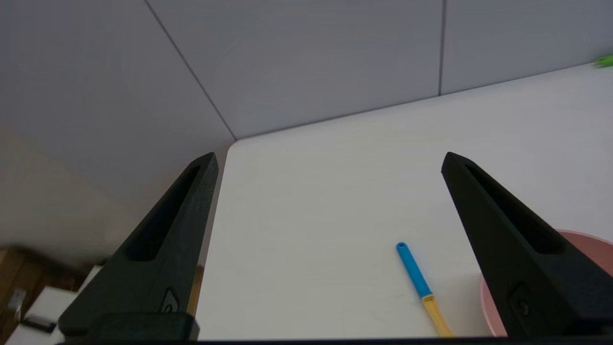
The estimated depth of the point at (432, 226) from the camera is 41.5 centimetres.
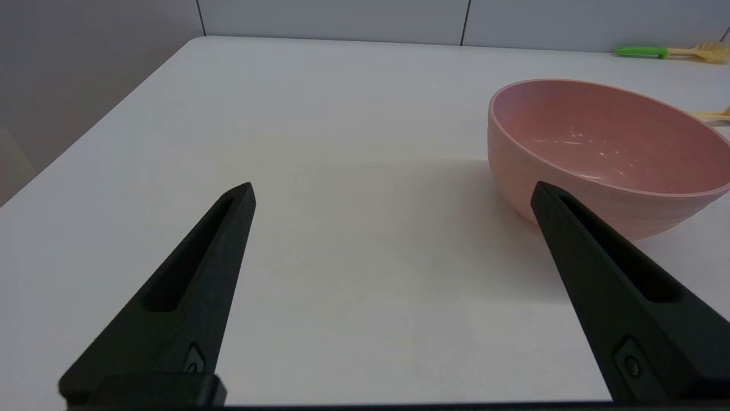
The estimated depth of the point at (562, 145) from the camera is 31.1 centimetres.
